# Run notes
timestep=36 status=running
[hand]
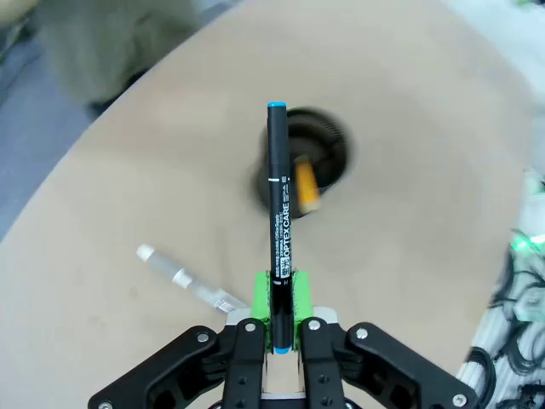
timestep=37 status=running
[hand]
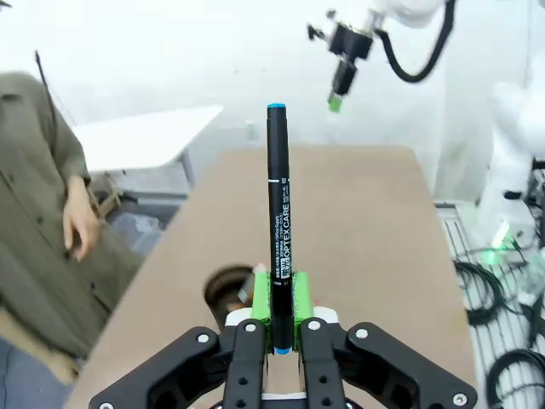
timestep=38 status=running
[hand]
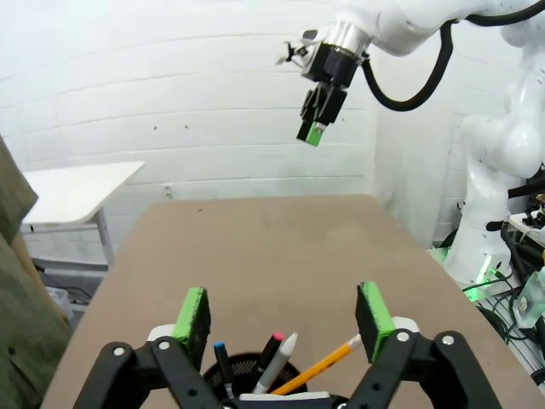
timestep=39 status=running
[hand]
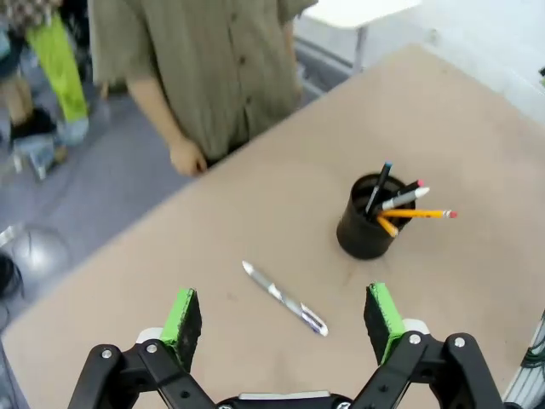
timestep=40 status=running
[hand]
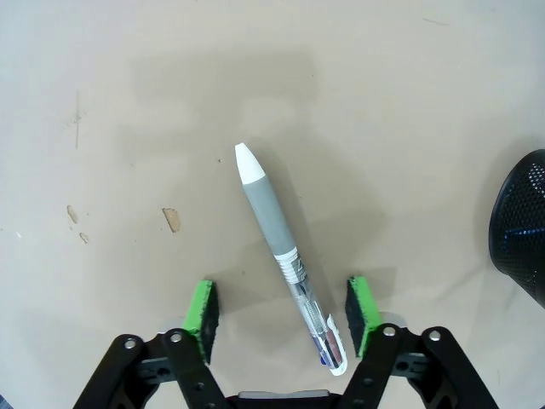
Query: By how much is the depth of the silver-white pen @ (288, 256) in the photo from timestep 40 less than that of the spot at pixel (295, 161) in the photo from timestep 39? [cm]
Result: 37 cm.
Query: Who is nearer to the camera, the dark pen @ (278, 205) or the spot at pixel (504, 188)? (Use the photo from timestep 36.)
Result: The dark pen @ (278, 205).
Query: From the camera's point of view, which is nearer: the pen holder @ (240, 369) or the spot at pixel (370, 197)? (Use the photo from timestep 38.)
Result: The pen holder @ (240, 369).
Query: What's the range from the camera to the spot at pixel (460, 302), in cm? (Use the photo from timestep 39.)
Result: Around 37 cm.
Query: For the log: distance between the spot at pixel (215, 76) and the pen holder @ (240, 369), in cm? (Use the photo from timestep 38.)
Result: Around 156 cm.
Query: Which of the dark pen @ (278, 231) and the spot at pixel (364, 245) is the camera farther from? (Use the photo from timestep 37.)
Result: The spot at pixel (364, 245).
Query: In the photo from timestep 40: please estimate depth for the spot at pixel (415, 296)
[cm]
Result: Around 15 cm.
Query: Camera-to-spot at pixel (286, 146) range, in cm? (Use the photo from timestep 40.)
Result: Around 13 cm.
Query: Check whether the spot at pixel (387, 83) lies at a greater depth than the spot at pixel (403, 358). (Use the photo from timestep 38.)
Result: Yes.
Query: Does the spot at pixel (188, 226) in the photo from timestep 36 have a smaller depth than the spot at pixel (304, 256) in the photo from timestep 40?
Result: No.
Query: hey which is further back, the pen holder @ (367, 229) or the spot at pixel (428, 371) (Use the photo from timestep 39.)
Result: The pen holder @ (367, 229).
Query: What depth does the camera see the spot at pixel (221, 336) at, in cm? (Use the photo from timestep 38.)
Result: Around 37 cm.
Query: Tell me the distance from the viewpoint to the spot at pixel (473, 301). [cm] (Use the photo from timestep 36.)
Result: Around 35 cm.
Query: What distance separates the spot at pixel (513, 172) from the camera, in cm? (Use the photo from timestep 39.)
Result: Around 49 cm.
